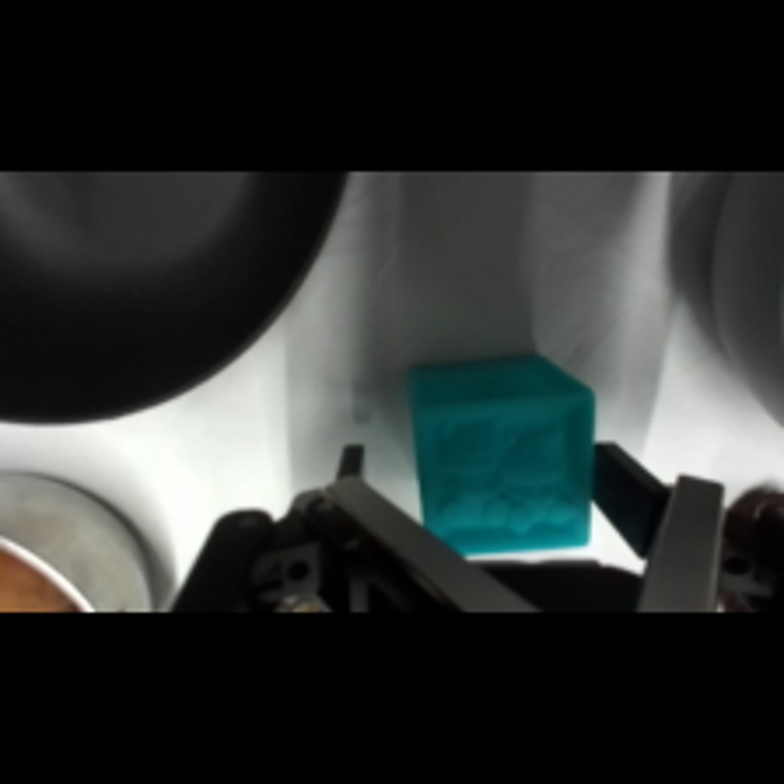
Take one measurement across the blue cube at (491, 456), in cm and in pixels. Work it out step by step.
Actual span ≈ 5.7 cm
Opposite edges: (418, 462), (592, 448)
Span in pixels = √((592 - 418)² + (462 - 448)²) = 175 px
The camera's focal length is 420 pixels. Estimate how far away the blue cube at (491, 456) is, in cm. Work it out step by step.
Depth = focal length · actual span / span in pixels = 420 · 5.7 / 175 = 13.7 cm
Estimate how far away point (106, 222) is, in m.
0.16
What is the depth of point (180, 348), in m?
0.14
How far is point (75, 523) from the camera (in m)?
0.17
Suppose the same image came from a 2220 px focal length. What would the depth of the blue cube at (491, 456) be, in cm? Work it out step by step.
Depth = focal length · actual span / span in pixels = 2220 · 5.7 / 175 = 72.3 cm
